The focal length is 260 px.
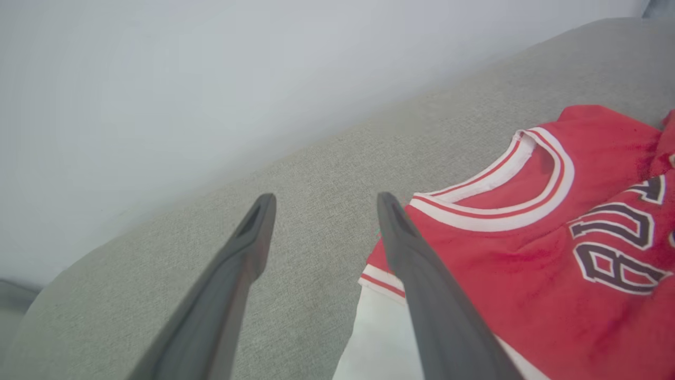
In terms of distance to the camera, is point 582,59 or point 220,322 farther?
point 582,59

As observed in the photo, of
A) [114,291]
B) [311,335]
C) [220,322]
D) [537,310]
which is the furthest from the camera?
[114,291]

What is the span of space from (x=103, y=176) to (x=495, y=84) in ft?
2.210

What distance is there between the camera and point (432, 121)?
0.347 m

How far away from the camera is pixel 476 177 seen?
0.260m

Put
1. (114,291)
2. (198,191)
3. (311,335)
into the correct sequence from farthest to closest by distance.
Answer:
(198,191)
(114,291)
(311,335)

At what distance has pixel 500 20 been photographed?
557 millimetres

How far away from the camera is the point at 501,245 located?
20.0 centimetres

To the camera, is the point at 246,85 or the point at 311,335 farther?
the point at 246,85

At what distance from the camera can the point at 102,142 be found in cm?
41.0

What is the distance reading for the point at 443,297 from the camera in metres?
0.062

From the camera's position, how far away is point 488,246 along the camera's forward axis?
20.3 cm

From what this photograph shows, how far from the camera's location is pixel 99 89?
0.364 m

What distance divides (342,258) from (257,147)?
36.4 centimetres

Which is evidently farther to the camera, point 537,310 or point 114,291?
point 114,291

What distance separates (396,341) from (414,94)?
1.753 ft

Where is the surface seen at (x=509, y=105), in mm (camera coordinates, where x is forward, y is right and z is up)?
(334, 229, 100)

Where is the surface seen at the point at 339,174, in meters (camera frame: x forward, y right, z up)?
(0.312, 0.003, 0.007)

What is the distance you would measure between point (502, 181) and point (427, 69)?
1.317 ft

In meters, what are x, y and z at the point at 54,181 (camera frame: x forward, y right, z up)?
(0.414, -0.485, -0.001)

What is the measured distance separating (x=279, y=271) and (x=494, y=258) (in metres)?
0.181

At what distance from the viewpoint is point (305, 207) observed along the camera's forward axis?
0.287m

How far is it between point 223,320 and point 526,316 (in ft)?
0.632
